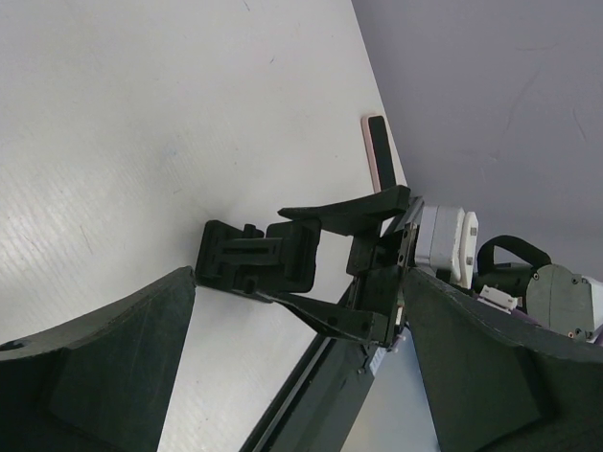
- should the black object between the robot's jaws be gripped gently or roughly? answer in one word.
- gently
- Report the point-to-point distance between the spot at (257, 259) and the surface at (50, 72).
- 21.7 centimetres
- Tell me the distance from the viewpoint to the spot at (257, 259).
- 33.4 centimetres
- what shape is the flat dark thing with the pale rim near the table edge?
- it's a long rectangle with rounded corners.
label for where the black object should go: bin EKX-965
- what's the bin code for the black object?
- bin EKX-965
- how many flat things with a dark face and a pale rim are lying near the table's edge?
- there's just one.
